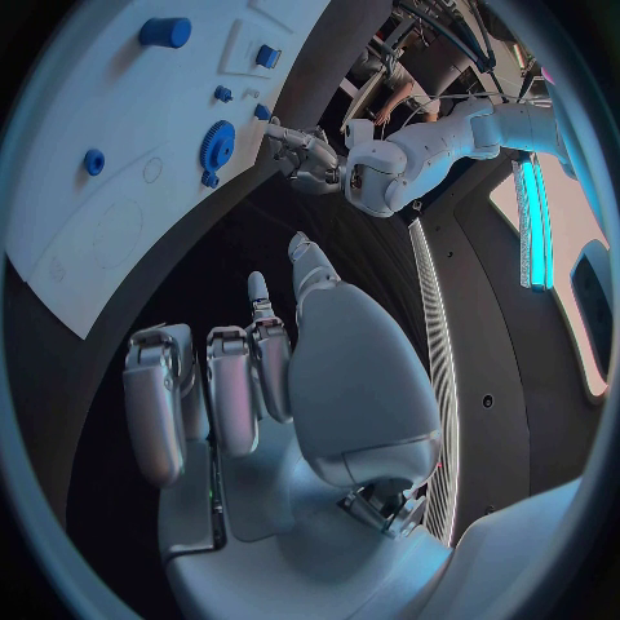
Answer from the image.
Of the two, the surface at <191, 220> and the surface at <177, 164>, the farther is the surface at <191, 220>.
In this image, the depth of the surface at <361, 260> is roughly 45.4 inches.
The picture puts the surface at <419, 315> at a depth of 60.7 inches.
